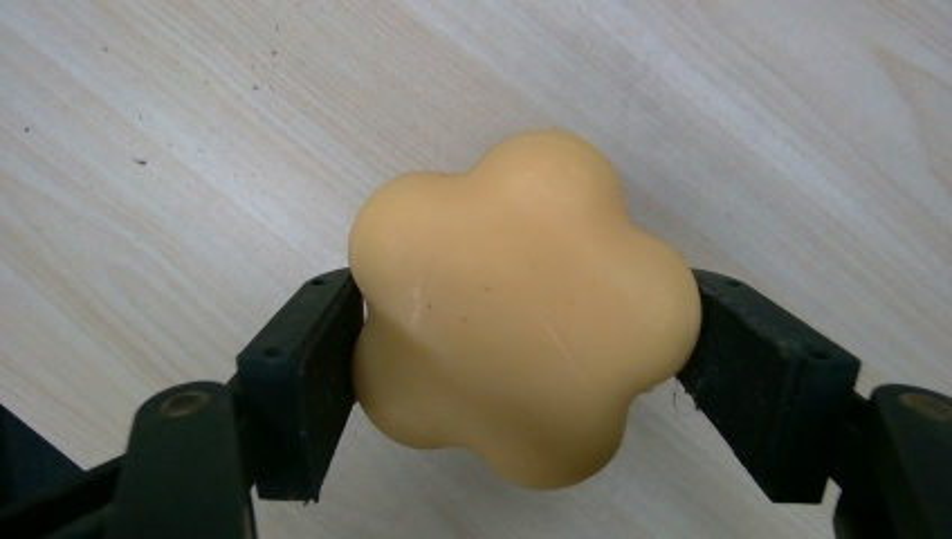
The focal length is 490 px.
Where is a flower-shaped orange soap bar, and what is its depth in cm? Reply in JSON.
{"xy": [533, 302], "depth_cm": 7.1}
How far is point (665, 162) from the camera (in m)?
0.144
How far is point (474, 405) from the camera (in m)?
0.073
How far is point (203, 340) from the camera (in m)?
0.162
